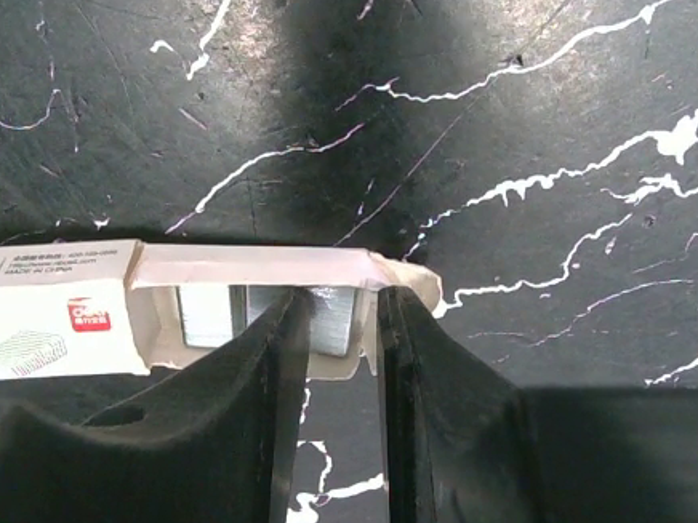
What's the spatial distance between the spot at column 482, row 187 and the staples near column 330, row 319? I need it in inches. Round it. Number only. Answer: 2
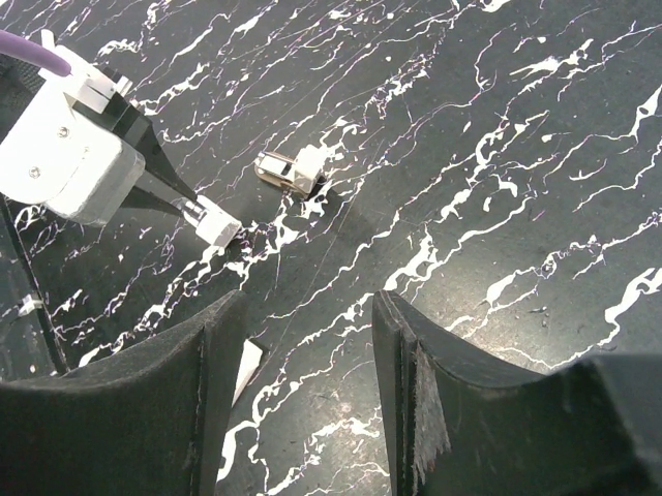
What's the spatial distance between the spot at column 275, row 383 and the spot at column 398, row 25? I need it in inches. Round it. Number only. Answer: 13
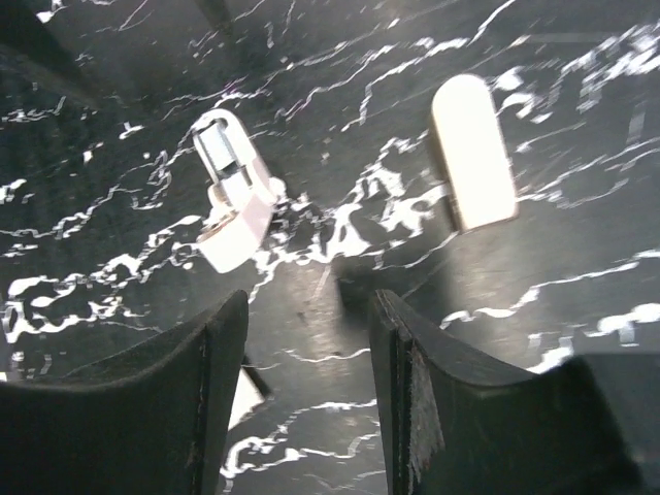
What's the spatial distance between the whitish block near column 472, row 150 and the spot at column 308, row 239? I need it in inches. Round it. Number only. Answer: 4
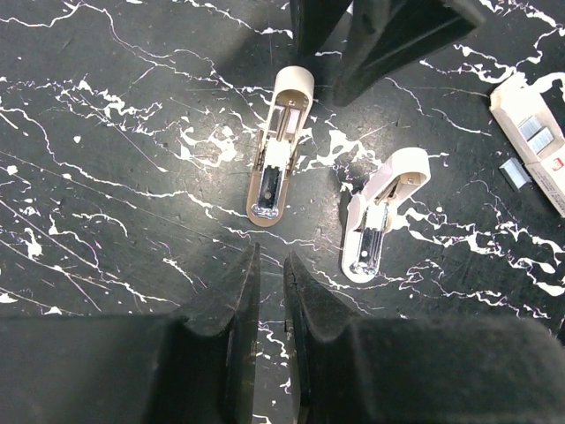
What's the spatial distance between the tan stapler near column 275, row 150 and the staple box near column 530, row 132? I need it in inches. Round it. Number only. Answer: 8
